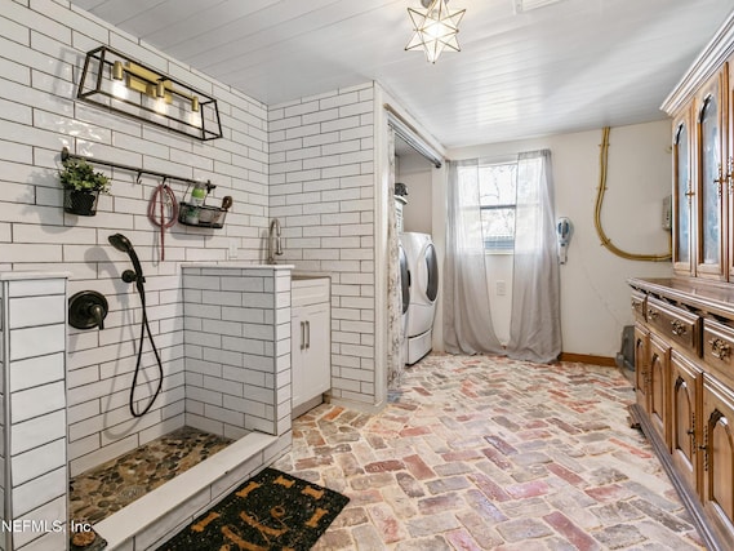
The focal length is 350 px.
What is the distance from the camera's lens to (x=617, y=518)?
155 centimetres

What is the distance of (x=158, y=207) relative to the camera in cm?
212

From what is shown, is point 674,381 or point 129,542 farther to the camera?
point 674,381

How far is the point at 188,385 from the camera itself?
226 centimetres

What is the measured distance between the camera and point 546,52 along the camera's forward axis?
2222mm

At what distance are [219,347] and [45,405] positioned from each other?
107cm

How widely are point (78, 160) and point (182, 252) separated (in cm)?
73

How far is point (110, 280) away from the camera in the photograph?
1880mm

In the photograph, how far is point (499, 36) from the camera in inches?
80.3

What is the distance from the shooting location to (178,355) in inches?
88.4

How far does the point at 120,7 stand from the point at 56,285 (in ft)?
5.18

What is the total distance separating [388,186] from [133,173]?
172 cm

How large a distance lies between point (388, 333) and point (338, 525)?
150 centimetres

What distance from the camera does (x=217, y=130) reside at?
2.49m

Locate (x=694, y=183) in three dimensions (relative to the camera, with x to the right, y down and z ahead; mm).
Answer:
(1919, -537, 2077)

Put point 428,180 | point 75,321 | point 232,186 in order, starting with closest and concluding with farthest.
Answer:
point 75,321
point 232,186
point 428,180

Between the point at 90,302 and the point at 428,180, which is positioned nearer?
the point at 90,302

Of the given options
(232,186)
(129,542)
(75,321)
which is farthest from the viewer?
(232,186)

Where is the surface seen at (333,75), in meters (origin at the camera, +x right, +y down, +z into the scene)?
(-0.24, -1.41, 2.46)

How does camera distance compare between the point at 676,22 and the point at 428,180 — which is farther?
the point at 428,180

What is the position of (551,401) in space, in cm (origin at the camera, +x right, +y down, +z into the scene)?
(145, 100, 278)

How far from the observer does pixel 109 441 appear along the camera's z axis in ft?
6.19

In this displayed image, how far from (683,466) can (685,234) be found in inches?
57.2
